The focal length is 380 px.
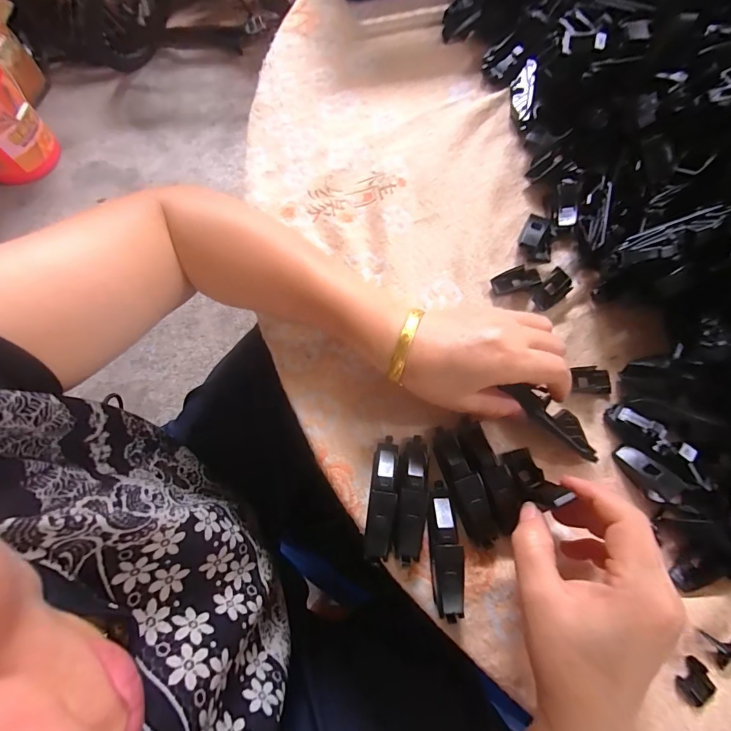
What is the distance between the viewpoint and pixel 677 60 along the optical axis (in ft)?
0.956

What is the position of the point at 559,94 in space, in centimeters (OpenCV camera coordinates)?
(17.2, -24.0, 33.3)

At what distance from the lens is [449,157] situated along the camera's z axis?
14.02 inches

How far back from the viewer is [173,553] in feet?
0.822

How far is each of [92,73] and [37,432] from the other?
5.932ft

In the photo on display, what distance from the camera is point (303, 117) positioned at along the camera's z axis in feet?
1.242

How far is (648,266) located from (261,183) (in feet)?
1.075

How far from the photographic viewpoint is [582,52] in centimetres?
31.4

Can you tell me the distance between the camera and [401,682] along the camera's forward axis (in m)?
0.362

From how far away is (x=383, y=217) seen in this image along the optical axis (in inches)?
13.10

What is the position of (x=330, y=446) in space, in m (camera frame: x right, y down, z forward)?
(-0.026, 0.060, 0.280)

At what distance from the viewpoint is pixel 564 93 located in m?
0.329

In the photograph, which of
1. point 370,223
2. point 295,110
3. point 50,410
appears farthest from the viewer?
point 295,110

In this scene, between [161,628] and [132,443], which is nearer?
[161,628]

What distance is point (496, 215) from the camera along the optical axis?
33.5cm

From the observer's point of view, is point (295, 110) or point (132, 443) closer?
point (132, 443)

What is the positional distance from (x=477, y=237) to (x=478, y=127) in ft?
0.421

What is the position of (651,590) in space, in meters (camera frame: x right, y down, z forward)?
(0.133, 0.104, 0.174)

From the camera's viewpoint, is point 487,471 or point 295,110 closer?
point 487,471

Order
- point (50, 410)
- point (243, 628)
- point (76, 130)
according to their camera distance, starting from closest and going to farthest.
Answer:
1. point (50, 410)
2. point (243, 628)
3. point (76, 130)

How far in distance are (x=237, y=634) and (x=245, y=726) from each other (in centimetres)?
5.3

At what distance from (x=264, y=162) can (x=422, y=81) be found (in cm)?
18.8

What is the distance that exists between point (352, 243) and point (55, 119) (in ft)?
5.775
